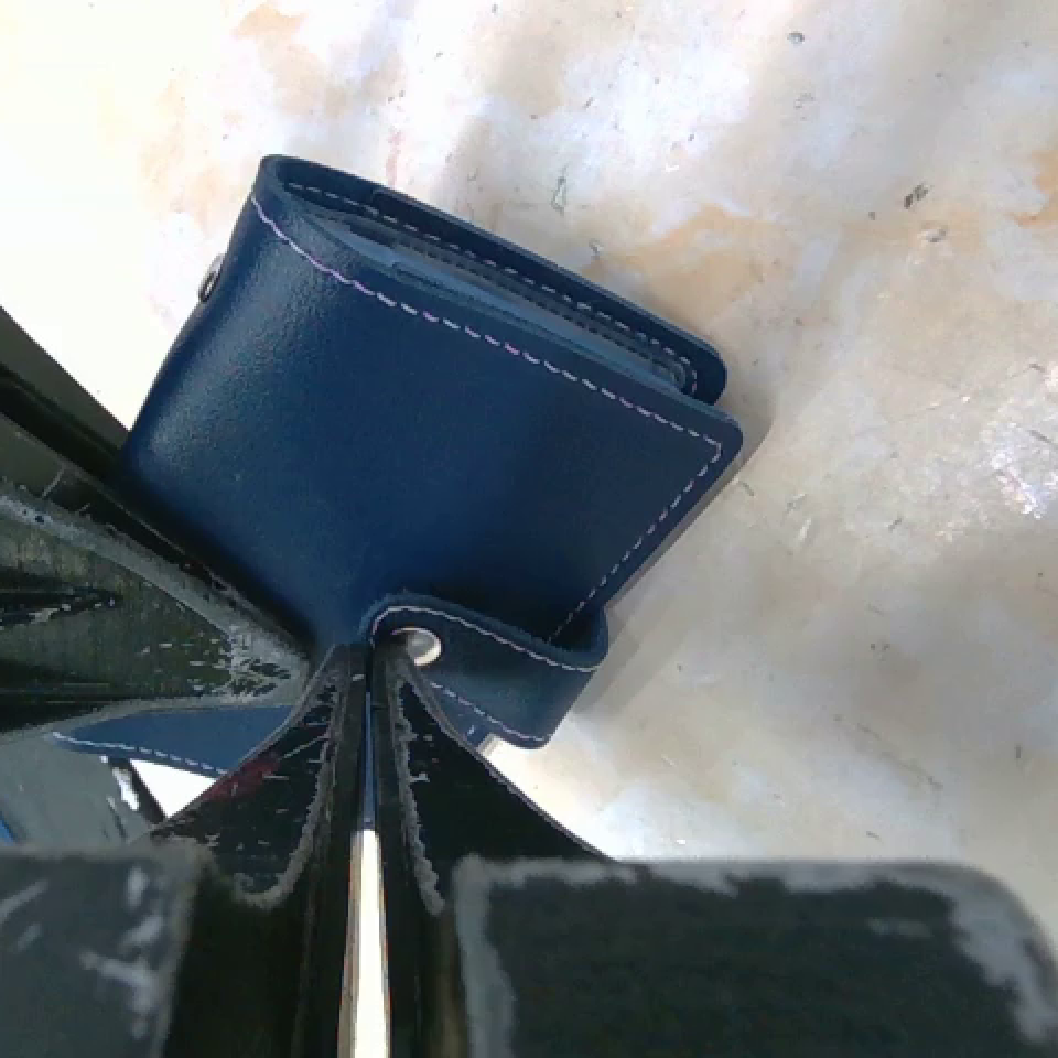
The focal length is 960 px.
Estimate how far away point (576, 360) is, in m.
0.121
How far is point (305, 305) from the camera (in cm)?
11.4
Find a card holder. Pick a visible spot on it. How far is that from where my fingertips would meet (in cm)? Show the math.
Where the fingertips would meet: pixel (371, 667), depth ≈ 14.9 cm
Card holder: pixel (433, 419), depth ≈ 12.4 cm
Ahead = object depth - fingertip depth = 12.4 - 14.9 = -2.5 cm
Right of the fingertips ≈ 0.9 cm
Down from the fingertips ≈ -3.5 cm
Straight-line distance = √(ahead² + right² + down²) = √((-2.5)² + 0.9² + (-3.5)²) = 4.4 cm
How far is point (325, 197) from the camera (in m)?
0.119
